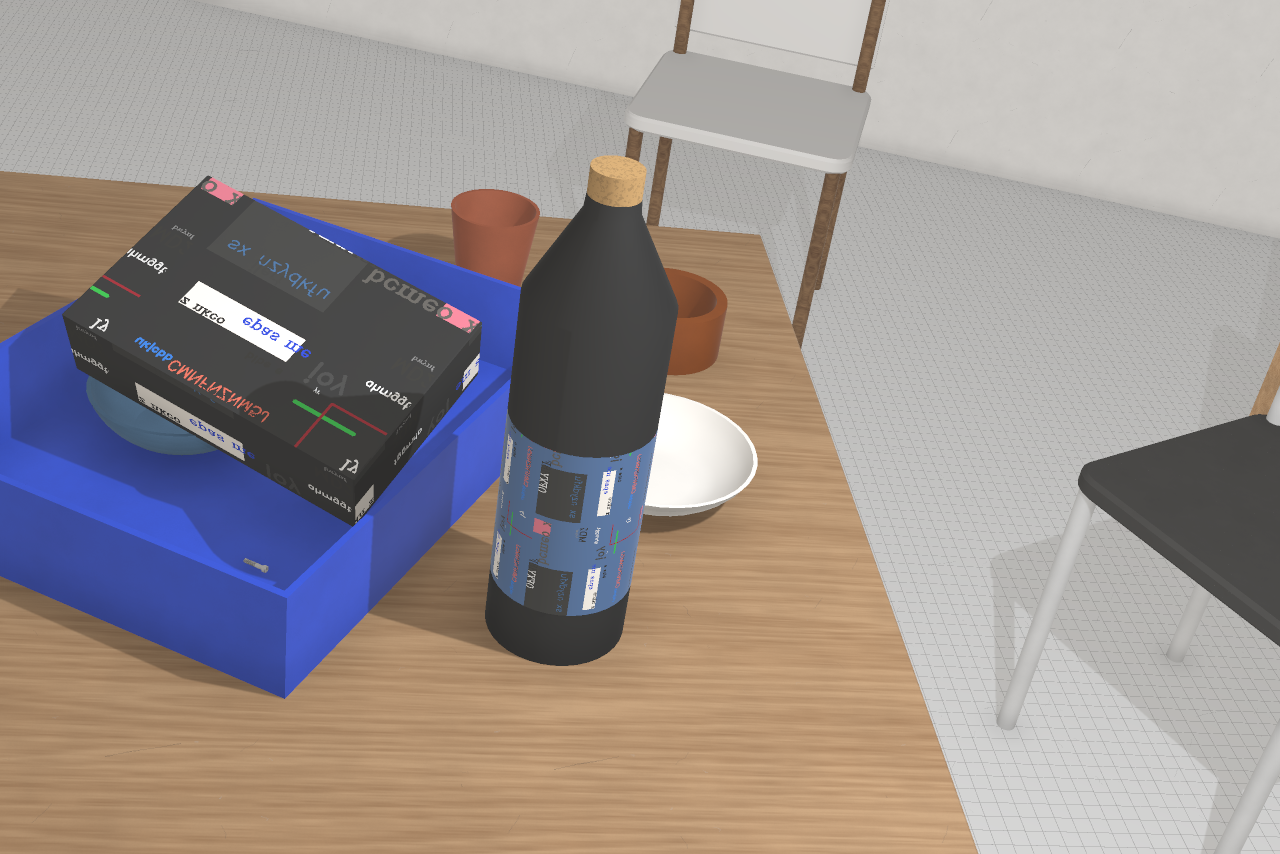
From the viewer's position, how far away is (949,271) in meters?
3.637

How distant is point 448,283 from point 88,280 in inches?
11.78

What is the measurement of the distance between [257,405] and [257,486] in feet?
0.309

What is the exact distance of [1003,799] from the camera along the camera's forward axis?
221.9 centimetres

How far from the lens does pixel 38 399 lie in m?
1.083

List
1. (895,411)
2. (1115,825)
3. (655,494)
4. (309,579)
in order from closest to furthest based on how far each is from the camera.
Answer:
(309,579) < (655,494) < (1115,825) < (895,411)

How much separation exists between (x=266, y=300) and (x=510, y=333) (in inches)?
9.20

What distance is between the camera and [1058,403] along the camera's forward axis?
3190mm

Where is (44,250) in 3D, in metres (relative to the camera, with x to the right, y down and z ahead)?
(-0.491, -0.145, 1.294)

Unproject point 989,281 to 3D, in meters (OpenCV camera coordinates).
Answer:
(0.806, -0.336, 3.622)

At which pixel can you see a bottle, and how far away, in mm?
[581, 428], 864 mm

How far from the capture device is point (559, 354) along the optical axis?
0.844 meters

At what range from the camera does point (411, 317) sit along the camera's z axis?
104.2cm

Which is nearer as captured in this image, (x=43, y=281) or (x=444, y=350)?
(x=444, y=350)

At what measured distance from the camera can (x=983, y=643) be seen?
98.68 inches

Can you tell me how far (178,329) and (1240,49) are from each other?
3467 millimetres

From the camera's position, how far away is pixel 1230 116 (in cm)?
394.8

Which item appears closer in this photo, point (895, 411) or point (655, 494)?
point (655, 494)

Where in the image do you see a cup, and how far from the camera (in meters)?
[492, 242], 1.273 meters
